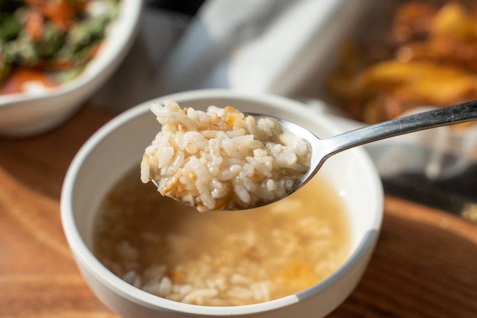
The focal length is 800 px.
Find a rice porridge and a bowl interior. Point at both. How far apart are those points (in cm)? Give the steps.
Rice porridge: at (220, 244), depth ~ 30.1 cm
Bowl interior: at (143, 129), depth ~ 30.7 cm
Offset across the image ~ 5.2 cm
Depth offset = 30.7 - 30.1 = 0.6 cm
Straight-line distance = sqrt(offset across the image**2 + depth offset**2) = sqrt(5.2**2 + 0.6**2) = 5.2 cm
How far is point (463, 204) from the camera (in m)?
0.332
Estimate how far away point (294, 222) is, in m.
0.308
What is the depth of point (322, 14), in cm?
39.3
